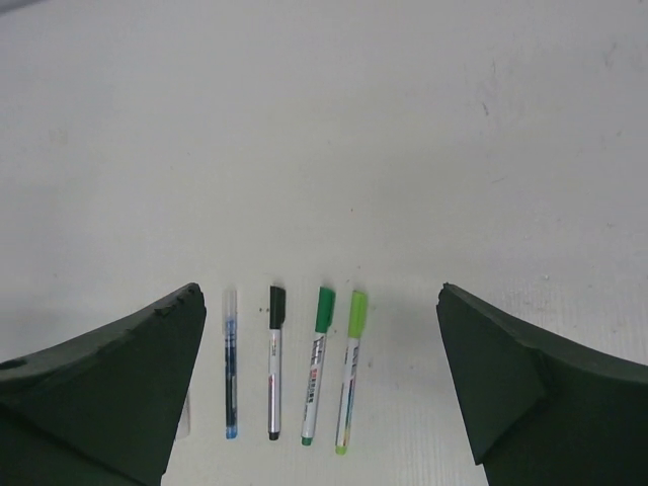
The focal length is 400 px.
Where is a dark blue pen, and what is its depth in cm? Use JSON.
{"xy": [231, 375], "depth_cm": 38.4}
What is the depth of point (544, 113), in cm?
33.8
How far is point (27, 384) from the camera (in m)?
0.060
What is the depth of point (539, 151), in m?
0.334
